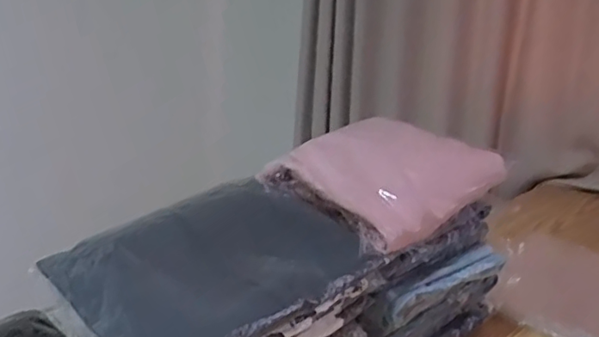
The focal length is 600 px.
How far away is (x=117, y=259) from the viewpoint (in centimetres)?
58.8

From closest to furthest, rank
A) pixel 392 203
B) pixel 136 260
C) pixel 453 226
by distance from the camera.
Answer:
pixel 136 260 < pixel 392 203 < pixel 453 226

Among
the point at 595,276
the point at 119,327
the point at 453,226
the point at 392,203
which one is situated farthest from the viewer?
the point at 595,276

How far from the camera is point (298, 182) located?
2.364 ft

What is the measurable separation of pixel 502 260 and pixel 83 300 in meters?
0.503

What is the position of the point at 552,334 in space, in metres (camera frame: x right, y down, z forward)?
(0.349, 0.230, 0.835)

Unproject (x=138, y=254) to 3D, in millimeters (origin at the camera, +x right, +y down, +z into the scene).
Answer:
(-160, 85, 597)

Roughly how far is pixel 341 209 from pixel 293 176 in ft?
0.285

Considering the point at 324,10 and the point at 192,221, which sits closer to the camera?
the point at 192,221

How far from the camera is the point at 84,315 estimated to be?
0.536 m

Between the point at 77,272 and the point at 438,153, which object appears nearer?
the point at 77,272

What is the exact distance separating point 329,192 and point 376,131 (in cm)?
14.6

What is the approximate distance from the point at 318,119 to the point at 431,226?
1301 mm

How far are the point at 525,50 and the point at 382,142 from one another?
0.934m

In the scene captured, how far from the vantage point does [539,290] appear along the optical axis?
3.678 ft

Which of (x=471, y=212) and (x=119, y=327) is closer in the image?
(x=119, y=327)

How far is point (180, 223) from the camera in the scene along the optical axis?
628mm

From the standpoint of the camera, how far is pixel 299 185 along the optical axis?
0.720 meters

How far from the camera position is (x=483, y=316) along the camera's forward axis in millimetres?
823

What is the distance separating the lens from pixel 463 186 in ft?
2.435

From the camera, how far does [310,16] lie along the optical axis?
1856 millimetres

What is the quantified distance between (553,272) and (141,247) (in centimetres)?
77.4

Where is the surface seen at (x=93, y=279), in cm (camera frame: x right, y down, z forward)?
(-19.0, 10.3, 55.6)
